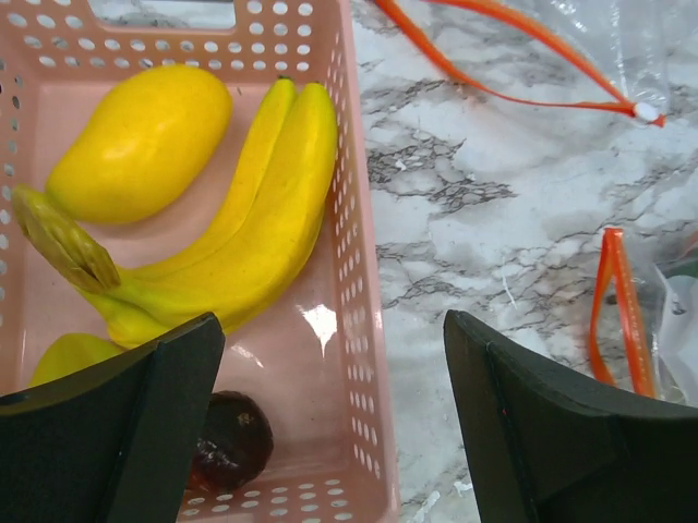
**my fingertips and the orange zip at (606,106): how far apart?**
Around 256 millimeters

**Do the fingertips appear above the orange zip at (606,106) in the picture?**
No

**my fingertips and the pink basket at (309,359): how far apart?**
Around 132 millimeters

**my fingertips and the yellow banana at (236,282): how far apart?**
Around 89 millimeters

